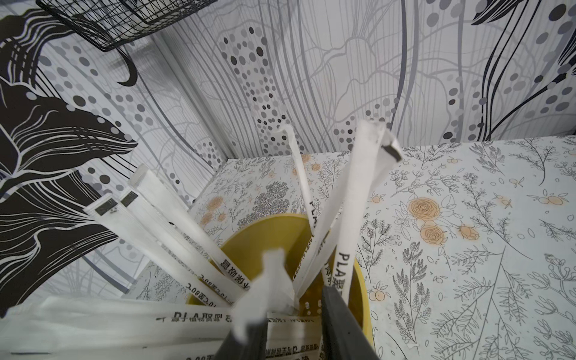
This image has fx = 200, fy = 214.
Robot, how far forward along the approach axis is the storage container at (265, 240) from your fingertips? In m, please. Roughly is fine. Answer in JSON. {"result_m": 0.06}
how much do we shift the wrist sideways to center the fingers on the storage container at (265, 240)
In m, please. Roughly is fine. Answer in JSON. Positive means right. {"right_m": -0.02}
